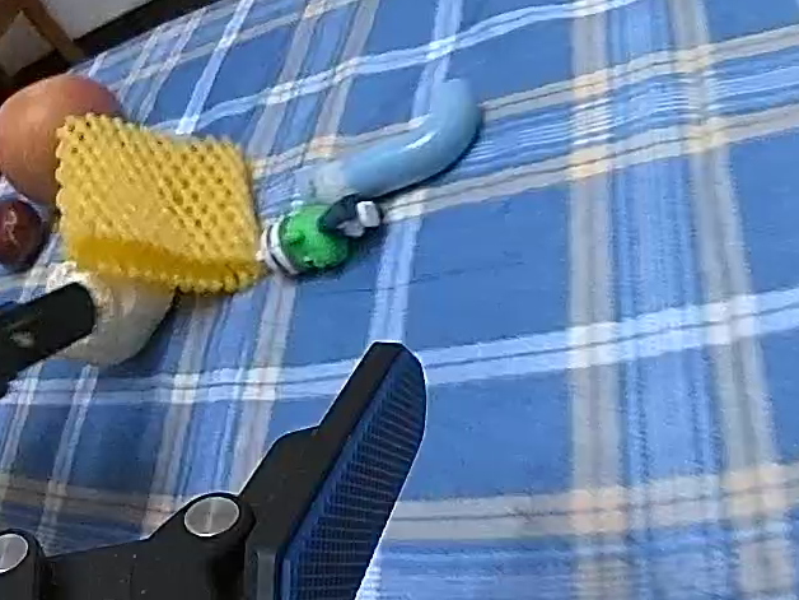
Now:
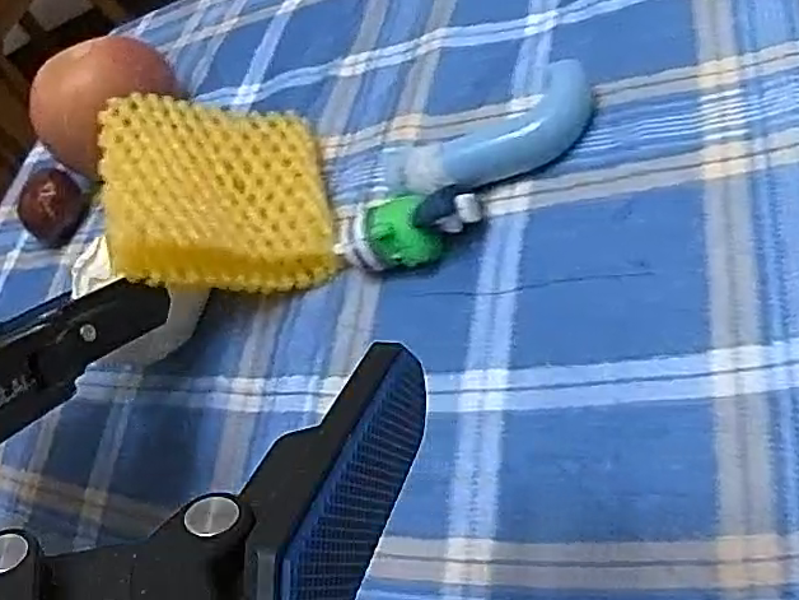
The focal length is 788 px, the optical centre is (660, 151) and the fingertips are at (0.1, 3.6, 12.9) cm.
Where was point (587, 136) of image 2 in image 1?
[474, 147]
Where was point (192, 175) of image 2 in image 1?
[138, 187]
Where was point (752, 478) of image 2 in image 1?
[602, 438]
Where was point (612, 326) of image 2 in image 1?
[487, 311]
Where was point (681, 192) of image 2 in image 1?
[551, 192]
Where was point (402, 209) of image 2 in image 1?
[311, 216]
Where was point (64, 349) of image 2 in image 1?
out of view
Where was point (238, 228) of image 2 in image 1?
[176, 234]
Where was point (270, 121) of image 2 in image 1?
[207, 145]
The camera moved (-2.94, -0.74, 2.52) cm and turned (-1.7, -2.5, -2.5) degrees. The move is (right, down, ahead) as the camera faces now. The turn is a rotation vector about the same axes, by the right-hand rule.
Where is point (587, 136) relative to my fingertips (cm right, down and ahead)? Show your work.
Match in image 1: (474, 147)
Lens distortion: small
Corrected for the turn = (474, 147) rotated by (1.7, 2.5, 2.5) degrees = (511, 116)
Parallax in x = 511 - 587 = -76 px
Pixels from centre = 511 - 660 = -149 px
Depth = (focal length × move right - pixels from centre × move ahead) / parallax = (788 × (-2.94) - (-149) × 2.52) / (-76) = (-2316.72 - (-375.48)) / (-76) = -1941.24 / (-76) = 25.5 cm
Right of the camera = (x - centre x) × depth / focal length = (587 - 660) × 25.5 / 788 = -2.4 cm
Down from the camera = (y - centre y) × depth / focal length = (136 - 151) × 25.5 / 788 = -0.5 cm
Offset = (right, down, depth) - fingertips = (-2.4, -0.5, 25.5) - (0.1, 3.6, 12.9) = (-2.5, -4.1, 12.6) cm
If I closed now, would that point be between the fingertips? no
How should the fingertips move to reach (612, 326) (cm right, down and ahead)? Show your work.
Match in image 1: (487, 311)
Lens distortion: small
Corrected for the turn = (487, 311) rotated by (1.7, 2.5, 2.5) degrees = (517, 279)
Parallax in x = 517 - 612 = -95 px
Pixels from centre = 517 - 660 = -143 px
Depth = (focal length × move right - pixels from centre × move ahead) / parallax = (788 × (-2.94) - (-143) × 2.52) / (-95) = (-2316.72 - (-360.36)) / (-95) = -1956.36 / (-95) = 20.6 cm
Right of the camera = (x - centre x) × depth / focal length = (612 - 660) × 20.6 / 788 = -1.3 cm
Down from the camera = (y - centre y) × depth / focal length = (326 - 151) × 20.6 / 788 = 4.6 cm
Offset = (right, down, depth) - fingertips = (-1.3, 4.6, 20.6) - (0.1, 3.6, 12.9) = (-1.4, 1.0, 7.7) cm
If I closed now, would that point be between the fingertips? no
